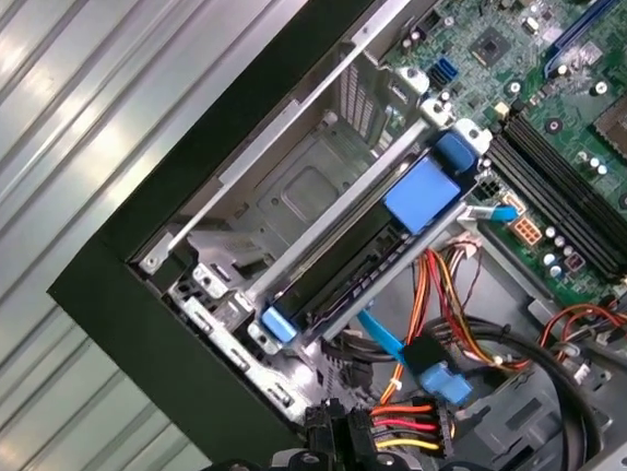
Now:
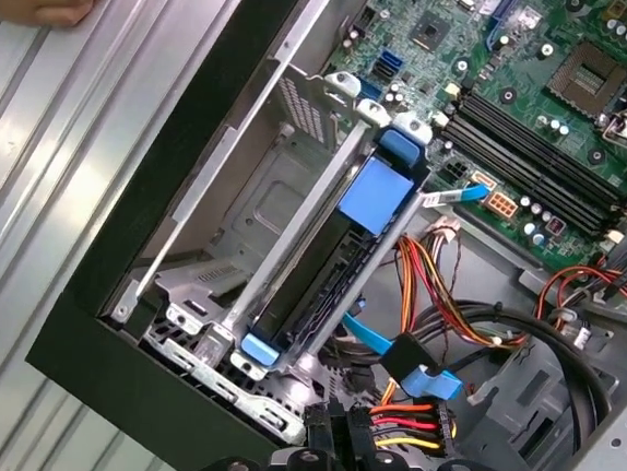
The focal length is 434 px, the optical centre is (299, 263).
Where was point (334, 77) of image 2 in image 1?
[404, 71]
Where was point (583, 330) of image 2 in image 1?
[584, 367]
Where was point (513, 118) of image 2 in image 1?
[555, 149]
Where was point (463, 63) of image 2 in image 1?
[516, 85]
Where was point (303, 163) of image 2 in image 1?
[339, 154]
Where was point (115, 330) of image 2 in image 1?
[141, 279]
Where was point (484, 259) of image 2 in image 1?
[498, 281]
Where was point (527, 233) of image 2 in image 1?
[545, 263]
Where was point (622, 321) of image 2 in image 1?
[623, 365]
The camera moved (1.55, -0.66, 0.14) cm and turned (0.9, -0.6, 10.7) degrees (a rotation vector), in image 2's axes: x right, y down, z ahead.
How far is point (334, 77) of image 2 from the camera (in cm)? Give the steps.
In image 1: (404, 71)
Lens distortion: small
Corrected for the turn = (404, 71) rotated by (-0.9, 0.6, -10.7) degrees = (371, 62)
Parallax in x = 371 - 334 = 37 px
Pixels from centre = 371 - 299 = 72 px
Depth = (focal length * move right - pixels from centre * move ahead) / parallax = (434 * 1.55 - 72 * 0.14) / 37 = (672.7 - 10.08) / 37 = 662.62 / 37 = 17.9 cm
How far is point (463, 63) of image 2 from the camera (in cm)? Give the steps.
In image 1: (516, 85)
Lens distortion: small
Corrected for the turn = (516, 85) rotated by (-0.9, 0.6, -10.7) degrees = (484, 55)
Parallax in x = 484 - 463 = 21 px
Pixels from centre = 484 - 299 = 185 px
Depth = (focal length * move right - pixels from centre * move ahead) / parallax = (434 * 1.55 - 185 * 0.14) / 21 = (672.7 - 25.9) / 21 = 646.8 / 21 = 30.8 cm
